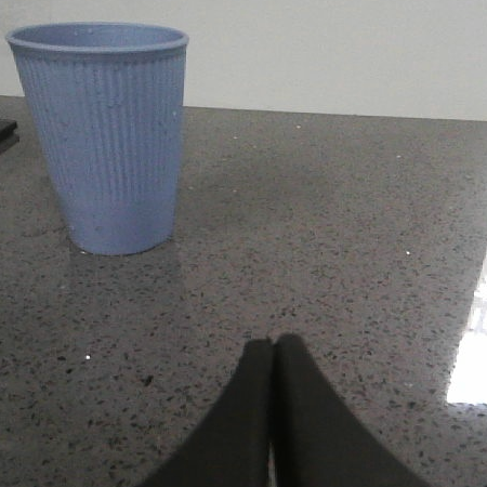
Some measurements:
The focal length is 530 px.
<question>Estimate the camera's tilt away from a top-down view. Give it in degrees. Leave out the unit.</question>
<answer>60</answer>
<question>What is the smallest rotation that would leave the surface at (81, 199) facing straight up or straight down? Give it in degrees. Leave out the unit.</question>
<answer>81</answer>
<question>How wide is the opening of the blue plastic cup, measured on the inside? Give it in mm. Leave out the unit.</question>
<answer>76</answer>
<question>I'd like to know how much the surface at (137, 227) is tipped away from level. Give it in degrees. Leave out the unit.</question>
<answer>81</answer>
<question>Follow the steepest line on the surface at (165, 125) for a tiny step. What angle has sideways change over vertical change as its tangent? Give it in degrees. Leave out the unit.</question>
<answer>7</answer>
